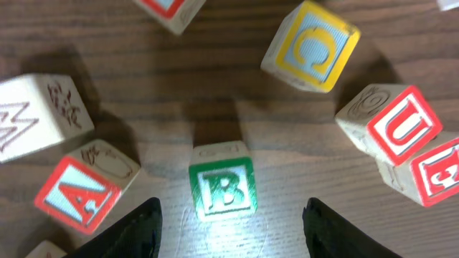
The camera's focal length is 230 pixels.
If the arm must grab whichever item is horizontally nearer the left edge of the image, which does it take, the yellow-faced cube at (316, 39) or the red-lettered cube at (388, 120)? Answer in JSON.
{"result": "the yellow-faced cube"}
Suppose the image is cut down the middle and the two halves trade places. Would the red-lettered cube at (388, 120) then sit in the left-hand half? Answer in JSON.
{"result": "yes"}
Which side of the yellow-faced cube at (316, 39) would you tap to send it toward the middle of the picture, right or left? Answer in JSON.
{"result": "right"}
